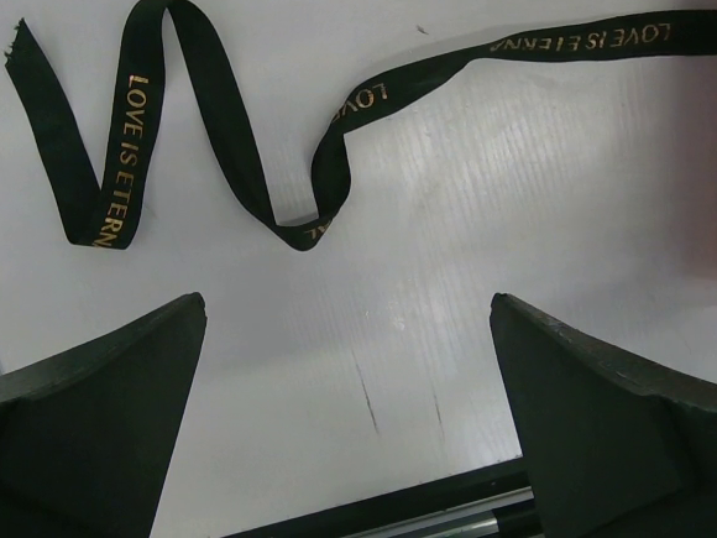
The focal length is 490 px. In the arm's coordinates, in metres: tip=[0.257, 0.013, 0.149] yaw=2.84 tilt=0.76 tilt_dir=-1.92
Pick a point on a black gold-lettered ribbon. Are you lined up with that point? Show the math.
Black gold-lettered ribbon: pixel (99, 217)
Going straight down, the gripper lands at: (337, 248)
Error right in the image ≈ -0.125 m
Error up in the image ≈ 0.021 m
Image right, in the arm's axes = (cos(yaw), sin(yaw)) = (cos(2.84), sin(2.84)) = (-0.955, 0.297)
Image up, in the arm's axes = (-sin(yaw), cos(yaw)) = (-0.297, -0.955)
Move = error right · image right + error up · image up = -0.125 · (-0.955, 0.297) + 0.021 · (-0.297, -0.955) = (0.113, -0.057) m
Target = tip + move = (0.257, 0.013) + (0.113, -0.057) = (0.370, -0.044) m
Distance to move = √(0.113² + (-0.057)²) = 0.127 m
Lined up (within 0.02 m)? 0.127 ≥ 0.02, so no
